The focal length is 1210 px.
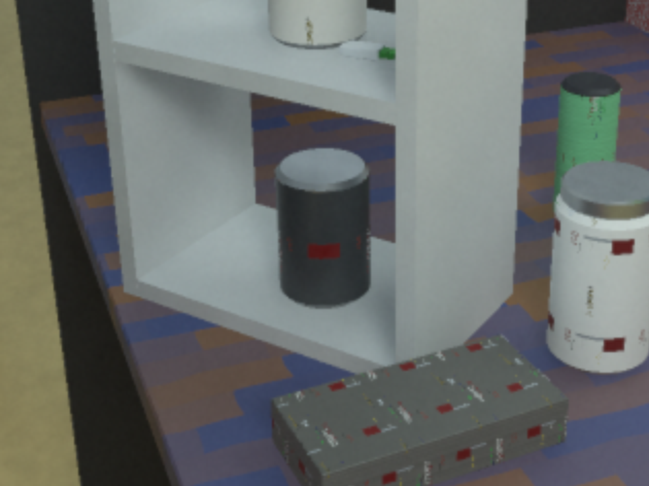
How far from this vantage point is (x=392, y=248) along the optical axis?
1.05 meters

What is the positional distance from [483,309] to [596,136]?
0.21m

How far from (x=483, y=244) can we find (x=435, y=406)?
0.543ft

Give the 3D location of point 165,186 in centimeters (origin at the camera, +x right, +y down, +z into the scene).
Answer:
(-13.2, -4.7, 101.1)

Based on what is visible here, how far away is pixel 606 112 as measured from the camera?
1.05m

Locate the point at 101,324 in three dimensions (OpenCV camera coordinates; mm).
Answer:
(-285, 104, 1570)

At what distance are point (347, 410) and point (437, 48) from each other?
0.25 meters

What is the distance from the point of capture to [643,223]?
84.2 cm

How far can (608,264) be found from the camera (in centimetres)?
85.2

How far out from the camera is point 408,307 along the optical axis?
0.85 m

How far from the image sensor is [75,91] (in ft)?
4.65

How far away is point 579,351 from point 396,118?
0.24 metres

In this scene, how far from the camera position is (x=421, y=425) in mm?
796

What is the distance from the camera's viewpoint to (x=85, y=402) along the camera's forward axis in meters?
1.61

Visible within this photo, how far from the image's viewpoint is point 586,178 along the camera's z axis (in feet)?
2.84

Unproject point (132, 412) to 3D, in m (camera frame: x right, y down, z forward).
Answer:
(-0.256, 0.227, 1.647)

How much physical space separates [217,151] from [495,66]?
29.4 cm

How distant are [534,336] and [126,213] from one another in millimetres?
341
